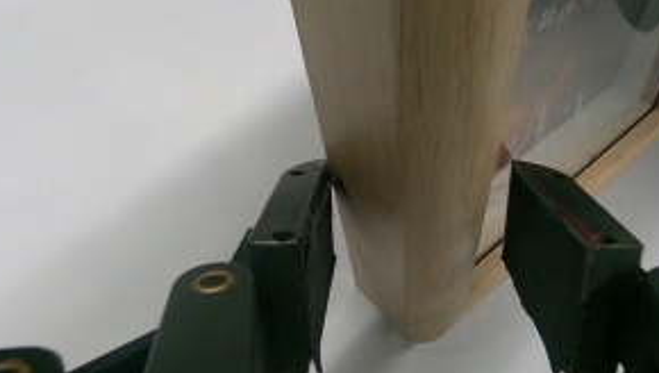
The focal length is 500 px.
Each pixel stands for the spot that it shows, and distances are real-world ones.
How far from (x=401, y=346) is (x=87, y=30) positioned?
162mm

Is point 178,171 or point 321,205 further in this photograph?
point 178,171

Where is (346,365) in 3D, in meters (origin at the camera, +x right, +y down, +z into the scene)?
(0.005, 0.049, 0.137)

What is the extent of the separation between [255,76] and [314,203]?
0.110 m

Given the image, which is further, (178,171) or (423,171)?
(178,171)

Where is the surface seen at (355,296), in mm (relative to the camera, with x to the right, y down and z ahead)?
(8, 32, 146)

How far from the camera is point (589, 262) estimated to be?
62 mm

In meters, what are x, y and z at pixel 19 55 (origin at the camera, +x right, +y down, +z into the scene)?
(-0.112, -0.047, 0.187)

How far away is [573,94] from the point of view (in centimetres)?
10.0

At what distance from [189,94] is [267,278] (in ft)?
0.405

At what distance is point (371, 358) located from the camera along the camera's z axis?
13.8cm

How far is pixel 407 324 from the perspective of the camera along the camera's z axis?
4.57 inches

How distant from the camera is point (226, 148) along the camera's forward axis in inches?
6.64

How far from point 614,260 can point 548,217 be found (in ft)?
0.045

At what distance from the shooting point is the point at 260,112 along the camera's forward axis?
17.5 centimetres

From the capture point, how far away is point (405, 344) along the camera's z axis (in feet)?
0.456

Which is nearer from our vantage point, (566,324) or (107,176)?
(566,324)

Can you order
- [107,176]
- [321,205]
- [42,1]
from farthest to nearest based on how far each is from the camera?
1. [42,1]
2. [107,176]
3. [321,205]

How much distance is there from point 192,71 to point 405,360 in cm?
12.4

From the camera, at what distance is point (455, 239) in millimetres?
83

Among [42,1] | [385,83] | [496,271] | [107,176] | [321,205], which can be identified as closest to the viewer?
[385,83]

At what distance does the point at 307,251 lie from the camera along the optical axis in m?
0.076

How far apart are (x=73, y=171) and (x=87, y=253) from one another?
29mm
